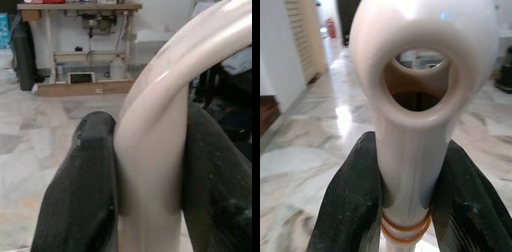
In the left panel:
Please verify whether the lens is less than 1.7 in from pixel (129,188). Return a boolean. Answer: false
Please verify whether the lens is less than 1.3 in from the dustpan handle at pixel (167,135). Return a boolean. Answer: false
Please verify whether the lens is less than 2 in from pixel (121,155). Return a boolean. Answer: false
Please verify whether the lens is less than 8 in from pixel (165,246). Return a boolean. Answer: true
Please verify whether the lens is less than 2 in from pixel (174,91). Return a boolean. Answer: false
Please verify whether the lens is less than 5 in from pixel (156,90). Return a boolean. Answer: true
